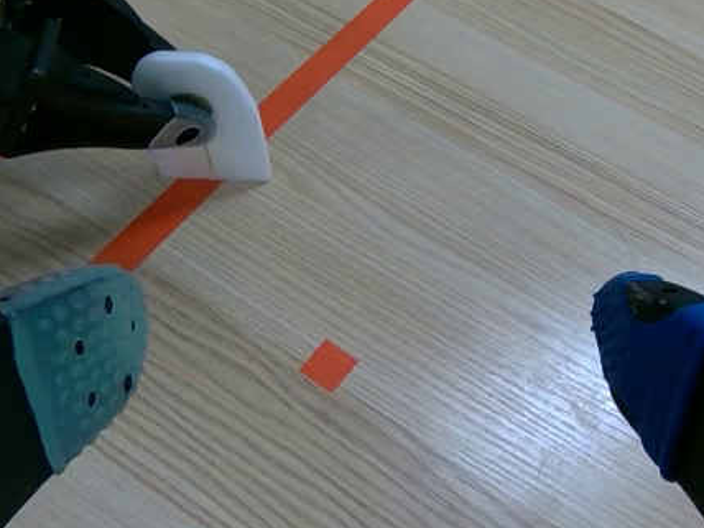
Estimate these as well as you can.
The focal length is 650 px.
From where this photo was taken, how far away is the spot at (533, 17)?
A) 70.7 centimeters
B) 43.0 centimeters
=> B
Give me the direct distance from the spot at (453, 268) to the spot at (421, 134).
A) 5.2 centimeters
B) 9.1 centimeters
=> B
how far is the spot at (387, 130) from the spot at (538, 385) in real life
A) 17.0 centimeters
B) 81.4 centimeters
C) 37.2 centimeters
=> A
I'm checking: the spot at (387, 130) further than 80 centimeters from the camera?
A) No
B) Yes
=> A
